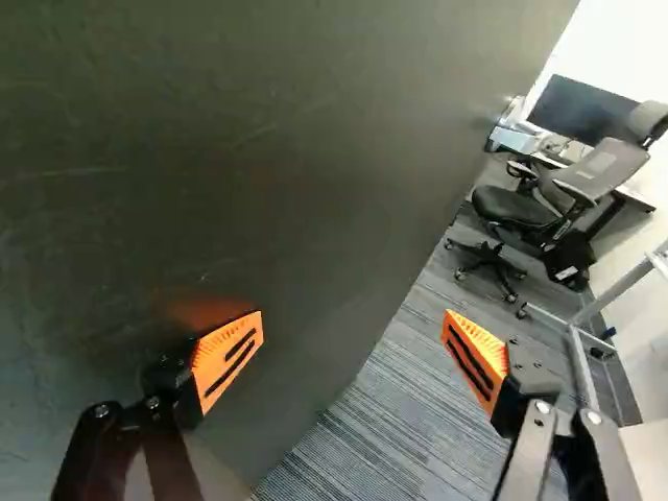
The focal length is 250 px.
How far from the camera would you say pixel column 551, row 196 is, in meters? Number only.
1.512
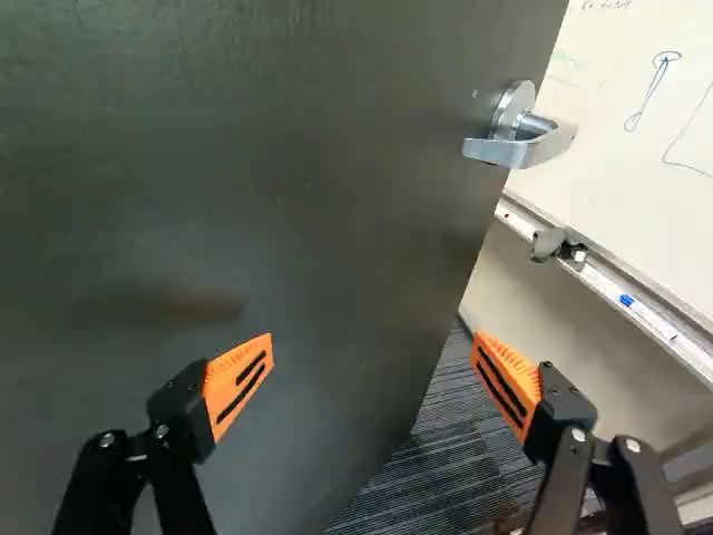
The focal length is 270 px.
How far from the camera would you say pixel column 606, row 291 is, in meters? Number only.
0.575
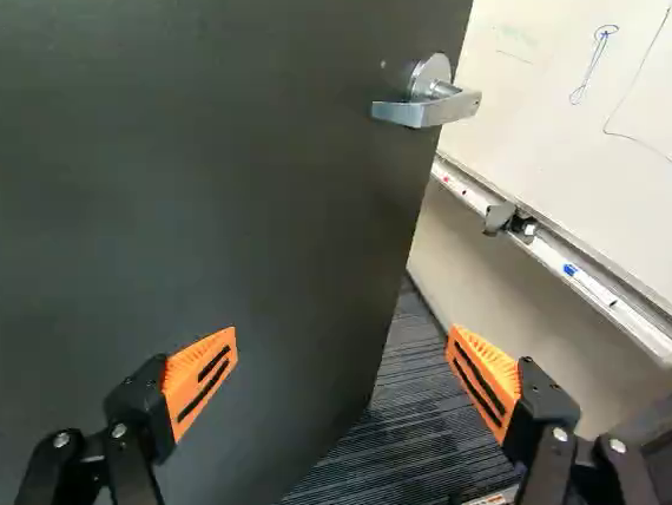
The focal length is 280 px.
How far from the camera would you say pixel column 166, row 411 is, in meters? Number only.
0.113
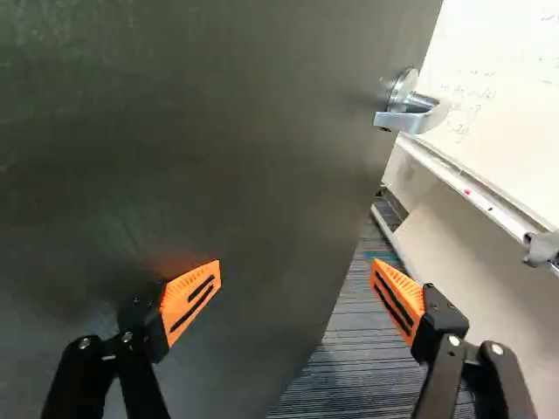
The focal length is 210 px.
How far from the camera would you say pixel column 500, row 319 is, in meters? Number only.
0.757
